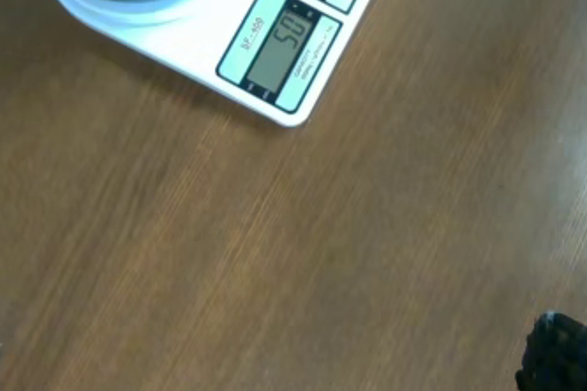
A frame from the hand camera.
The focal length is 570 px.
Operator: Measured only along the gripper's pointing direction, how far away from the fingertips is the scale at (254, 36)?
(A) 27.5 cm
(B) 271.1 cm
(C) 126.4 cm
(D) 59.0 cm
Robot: A
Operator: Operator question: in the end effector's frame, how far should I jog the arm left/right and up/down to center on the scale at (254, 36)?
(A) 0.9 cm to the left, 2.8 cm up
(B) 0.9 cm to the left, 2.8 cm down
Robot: B
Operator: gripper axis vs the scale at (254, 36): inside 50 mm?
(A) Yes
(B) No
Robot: A
